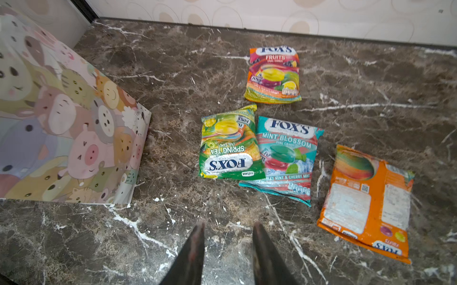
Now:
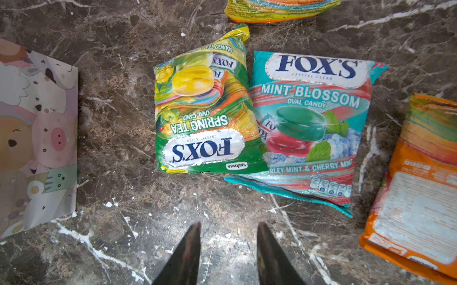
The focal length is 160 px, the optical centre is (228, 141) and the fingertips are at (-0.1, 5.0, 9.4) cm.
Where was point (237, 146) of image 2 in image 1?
[248, 163]
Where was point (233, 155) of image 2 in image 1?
[246, 167]
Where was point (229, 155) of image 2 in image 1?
[244, 167]
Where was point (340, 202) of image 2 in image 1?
[305, 199]
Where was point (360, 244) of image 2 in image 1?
[318, 227]
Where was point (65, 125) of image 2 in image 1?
[142, 144]
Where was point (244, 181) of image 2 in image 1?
[250, 185]
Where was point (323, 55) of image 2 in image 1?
[294, 122]
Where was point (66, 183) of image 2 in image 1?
[133, 181]
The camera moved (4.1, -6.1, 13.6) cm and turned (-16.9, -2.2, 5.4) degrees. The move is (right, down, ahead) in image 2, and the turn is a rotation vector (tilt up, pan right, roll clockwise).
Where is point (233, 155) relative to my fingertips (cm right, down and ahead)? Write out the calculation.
In image 1: (246, 167)
Lens distortion: small
Corrected for the turn = (246, 167) rotated by (16.9, 2.2, -5.4) degrees = (252, 117)
Shift in y = 117 - 155 = -38 px
Pixels from centre = 117 - 141 = -24 px
Depth = (focal length * move down - pixels from centre * move ahead) / shift = (160 * (-6.1) - (-24) * 13.6) / (-38) = (-976 - (-326.4)) / (-38) = -649.6 / (-38) = 17.1 cm
Right of the camera = (x - centre x) * depth / focal length = (233 - 228) * 17.1 / 160 = 0.5 cm
Down from the camera = (y - centre y) * depth / focal length = (155 - 141) * 17.1 / 160 = 1.5 cm
From the fingertips = (right, down, depth) - fingertips = (0.5, 1.5, 17.1) - (-0.1, 5.0, 9.4) = (0.6, -3.5, 7.7) cm
Between the fingers? no
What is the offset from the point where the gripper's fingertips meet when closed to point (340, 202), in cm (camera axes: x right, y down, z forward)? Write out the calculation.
In image 1: (305, 199)
Lens distortion: small
Corrected for the turn = (305, 199) rotated by (16.9, 2.2, -5.4) degrees = (311, 143)
Shift in y = 143 - 202 = -59 px
Pixels from centre = 143 - 141 = 2 px
Depth = (focal length * move down - pixels from centre * move ahead) / shift = (160 * (-6.1) - 2 * 13.6) / (-59) = (-976 - 27.2) / (-59) = -1003.2 / (-59) = 17.0 cm
Right of the camera ≈ 12.0 cm
Down from the camera ≈ 6.1 cm
From the fingertips = (right, down, depth) - fingertips = (12.0, 6.1, 17.0) - (-0.1, 5.0, 9.4) = (12.1, 1.1, 7.6) cm
Between the fingers? no
